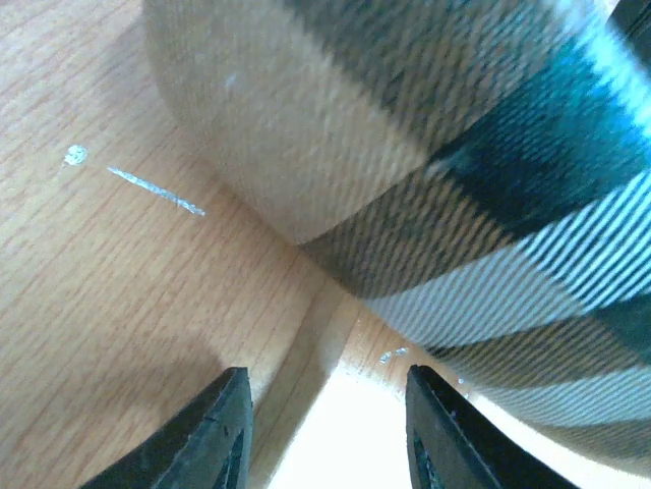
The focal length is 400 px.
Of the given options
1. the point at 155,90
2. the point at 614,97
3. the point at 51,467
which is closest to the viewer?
the point at 614,97

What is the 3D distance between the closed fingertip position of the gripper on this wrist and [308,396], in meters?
0.014

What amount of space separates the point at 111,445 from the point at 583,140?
0.335 feet

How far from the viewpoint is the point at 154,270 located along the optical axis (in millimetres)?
94

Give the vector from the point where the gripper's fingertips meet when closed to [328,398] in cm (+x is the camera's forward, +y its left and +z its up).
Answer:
(1.4, 0.0, -0.7)

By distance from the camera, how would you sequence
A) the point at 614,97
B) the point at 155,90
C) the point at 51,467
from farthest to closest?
the point at 155,90
the point at 51,467
the point at 614,97

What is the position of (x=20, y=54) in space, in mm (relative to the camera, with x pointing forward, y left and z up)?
(88, 67, 43)

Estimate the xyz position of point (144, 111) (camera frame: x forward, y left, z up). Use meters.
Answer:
(0.098, 0.044, 0.033)

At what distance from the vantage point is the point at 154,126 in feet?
0.325

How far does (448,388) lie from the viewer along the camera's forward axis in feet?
0.253

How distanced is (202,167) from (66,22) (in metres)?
0.045

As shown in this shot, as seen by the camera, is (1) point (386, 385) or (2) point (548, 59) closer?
(2) point (548, 59)

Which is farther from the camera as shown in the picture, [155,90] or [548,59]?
[155,90]

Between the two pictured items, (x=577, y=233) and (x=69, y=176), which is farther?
(x=69, y=176)

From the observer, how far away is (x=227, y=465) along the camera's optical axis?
3.16 inches

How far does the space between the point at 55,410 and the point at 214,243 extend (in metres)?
0.048

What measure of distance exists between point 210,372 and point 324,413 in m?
0.034

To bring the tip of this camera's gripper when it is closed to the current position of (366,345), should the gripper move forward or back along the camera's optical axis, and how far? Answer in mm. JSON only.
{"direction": "forward", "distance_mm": 22}

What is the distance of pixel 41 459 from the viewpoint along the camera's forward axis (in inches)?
3.11

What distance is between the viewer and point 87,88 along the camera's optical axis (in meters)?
0.093

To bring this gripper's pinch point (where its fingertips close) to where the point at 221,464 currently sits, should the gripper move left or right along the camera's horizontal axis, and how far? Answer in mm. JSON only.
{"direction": "left", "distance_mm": 21}

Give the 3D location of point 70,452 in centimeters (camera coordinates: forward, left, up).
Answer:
(8.1, 5.2, -4.3)

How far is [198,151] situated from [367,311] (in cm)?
6.6

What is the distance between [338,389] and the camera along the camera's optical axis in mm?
111

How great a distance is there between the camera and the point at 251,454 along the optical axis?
0.320ft

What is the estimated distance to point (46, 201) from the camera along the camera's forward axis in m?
0.086

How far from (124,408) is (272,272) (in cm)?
4.6
